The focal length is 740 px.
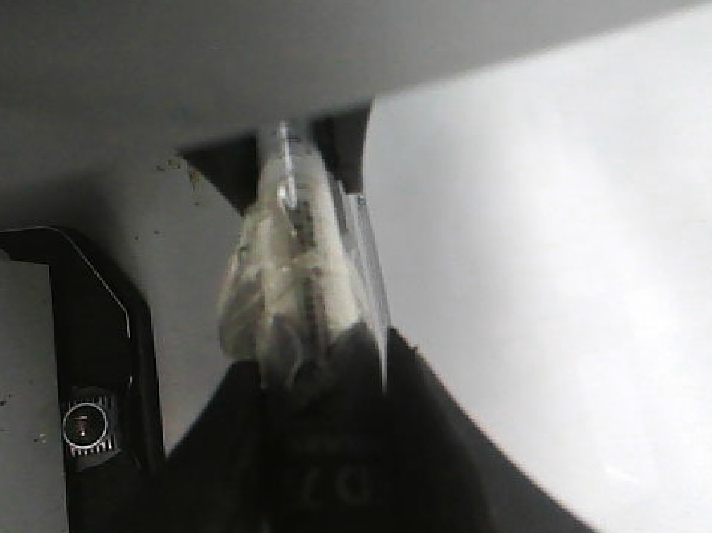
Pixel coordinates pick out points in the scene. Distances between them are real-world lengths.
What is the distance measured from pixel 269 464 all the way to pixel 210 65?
0.218ft

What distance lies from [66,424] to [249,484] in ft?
2.686

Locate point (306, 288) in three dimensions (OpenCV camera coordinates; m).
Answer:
(-0.009, 0.004, 0.131)

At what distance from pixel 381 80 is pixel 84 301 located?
0.853 metres

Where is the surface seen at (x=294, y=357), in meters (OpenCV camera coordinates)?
(-0.010, 0.014, 0.119)

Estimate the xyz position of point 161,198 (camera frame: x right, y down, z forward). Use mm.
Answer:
(-290, -101, 1082)

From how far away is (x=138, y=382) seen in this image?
0.959 meters

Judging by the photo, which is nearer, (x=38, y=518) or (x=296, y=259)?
(x=296, y=259)

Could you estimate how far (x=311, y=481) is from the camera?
0.101 meters

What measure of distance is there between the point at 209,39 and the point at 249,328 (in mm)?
50

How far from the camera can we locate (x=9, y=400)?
2.341 ft

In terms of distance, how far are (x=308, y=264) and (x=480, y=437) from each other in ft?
0.180

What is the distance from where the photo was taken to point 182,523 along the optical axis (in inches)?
2.95

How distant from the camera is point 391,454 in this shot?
0.088 m

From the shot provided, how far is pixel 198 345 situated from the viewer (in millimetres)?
1047

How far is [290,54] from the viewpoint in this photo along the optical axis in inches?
4.66

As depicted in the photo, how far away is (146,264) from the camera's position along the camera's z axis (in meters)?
1.058

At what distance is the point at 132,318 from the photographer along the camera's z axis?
3.238 ft

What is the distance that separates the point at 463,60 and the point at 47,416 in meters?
0.772

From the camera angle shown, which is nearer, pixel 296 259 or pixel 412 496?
pixel 412 496

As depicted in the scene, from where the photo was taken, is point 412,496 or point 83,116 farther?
point 83,116

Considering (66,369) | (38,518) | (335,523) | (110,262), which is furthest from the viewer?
(110,262)

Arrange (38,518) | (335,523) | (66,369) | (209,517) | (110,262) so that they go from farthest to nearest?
1. (110,262)
2. (66,369)
3. (38,518)
4. (335,523)
5. (209,517)
